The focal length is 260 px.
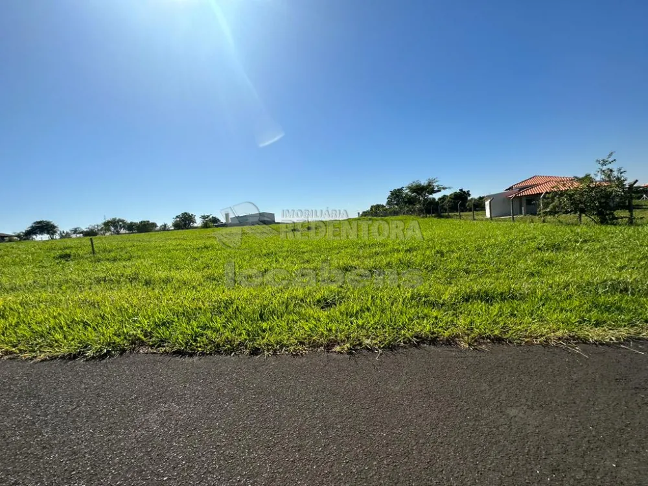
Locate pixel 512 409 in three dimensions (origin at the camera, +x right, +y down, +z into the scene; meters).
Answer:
(1.07, 0.95, 1.46)

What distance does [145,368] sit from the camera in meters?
2.00

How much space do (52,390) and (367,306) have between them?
8.77 ft

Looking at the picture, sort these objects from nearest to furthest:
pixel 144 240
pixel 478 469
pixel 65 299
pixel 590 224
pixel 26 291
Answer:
pixel 478 469
pixel 65 299
pixel 26 291
pixel 590 224
pixel 144 240

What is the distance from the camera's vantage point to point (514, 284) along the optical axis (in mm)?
3498

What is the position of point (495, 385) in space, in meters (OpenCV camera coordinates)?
(1.11, 0.92, 1.65)

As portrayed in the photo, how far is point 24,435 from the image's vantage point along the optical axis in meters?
1.42

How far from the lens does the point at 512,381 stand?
5.52ft

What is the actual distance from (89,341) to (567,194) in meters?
15.4

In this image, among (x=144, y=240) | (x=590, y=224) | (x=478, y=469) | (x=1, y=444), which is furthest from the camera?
(x=144, y=240)

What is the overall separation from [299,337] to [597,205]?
13.5 meters

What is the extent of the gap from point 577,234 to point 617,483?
790 cm

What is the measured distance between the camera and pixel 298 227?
48.3ft

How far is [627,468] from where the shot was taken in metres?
1.13

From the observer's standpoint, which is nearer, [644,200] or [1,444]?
[1,444]

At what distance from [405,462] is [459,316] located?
1755 millimetres

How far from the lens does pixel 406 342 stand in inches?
87.2

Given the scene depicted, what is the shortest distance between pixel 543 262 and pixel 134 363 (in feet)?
20.0

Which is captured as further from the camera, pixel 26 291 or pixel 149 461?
pixel 26 291

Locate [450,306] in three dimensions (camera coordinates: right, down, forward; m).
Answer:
(1.44, 0.72, 2.92)

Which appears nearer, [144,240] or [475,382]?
[475,382]

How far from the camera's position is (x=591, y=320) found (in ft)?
7.88

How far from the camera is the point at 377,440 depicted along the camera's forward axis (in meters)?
1.29
